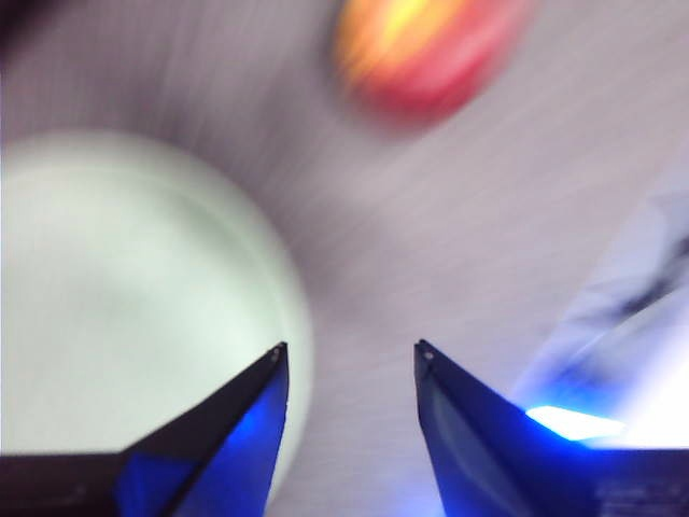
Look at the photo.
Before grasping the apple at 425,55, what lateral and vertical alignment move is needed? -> Adjust 1.3 inches to the right and 3.2 inches up.
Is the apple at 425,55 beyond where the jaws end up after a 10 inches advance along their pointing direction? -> nope
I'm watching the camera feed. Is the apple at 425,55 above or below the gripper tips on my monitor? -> The apple at 425,55 appears above the gripper tips in the image.
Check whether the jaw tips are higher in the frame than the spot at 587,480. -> Yep.
